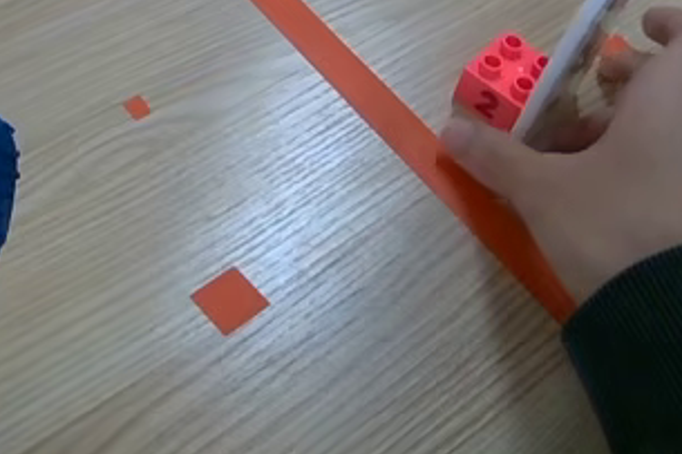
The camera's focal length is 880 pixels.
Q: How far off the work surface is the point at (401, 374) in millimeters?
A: Its height is 0 mm.
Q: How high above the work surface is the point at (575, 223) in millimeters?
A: Its height is 44 mm.
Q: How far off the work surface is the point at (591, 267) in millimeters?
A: Its height is 45 mm.
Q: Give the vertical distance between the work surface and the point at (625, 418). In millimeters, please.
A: It's 50 mm up.
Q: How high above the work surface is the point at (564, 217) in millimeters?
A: It's 42 mm up.
